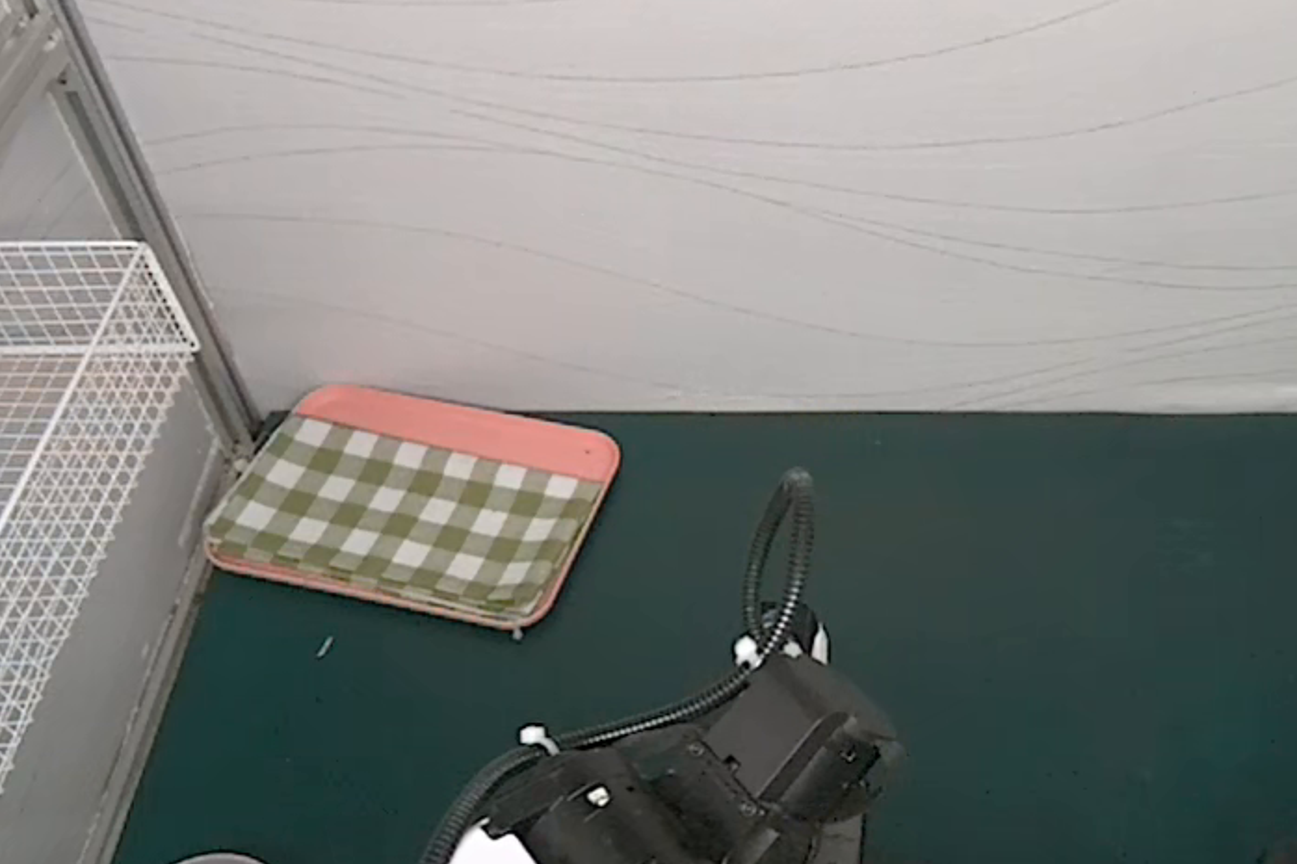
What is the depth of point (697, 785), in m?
0.576
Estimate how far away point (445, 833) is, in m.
0.504
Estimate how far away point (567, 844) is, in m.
0.525
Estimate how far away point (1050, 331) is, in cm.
120.4
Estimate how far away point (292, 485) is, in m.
1.175
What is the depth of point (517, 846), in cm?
51.3
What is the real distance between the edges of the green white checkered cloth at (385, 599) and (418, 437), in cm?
15.8
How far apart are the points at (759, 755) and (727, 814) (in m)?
0.028
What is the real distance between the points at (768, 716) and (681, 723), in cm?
4.1
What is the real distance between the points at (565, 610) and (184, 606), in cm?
34.5
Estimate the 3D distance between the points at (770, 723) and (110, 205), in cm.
79.0
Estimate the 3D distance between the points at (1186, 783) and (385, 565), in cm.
65.8
